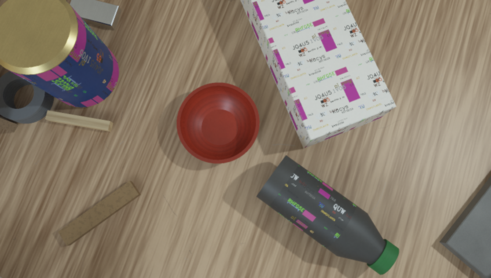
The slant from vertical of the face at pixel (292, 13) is 90°.
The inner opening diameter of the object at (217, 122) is 7.5 centimetres.
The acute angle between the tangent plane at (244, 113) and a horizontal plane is 41°.
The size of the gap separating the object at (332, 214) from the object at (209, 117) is 3.2 centimetres.
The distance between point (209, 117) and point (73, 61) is 14.2 centimetres.
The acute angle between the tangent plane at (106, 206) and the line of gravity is 90°.
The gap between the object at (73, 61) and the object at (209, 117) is 7.8 centimetres.
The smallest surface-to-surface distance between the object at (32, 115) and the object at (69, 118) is 0.3 centimetres.
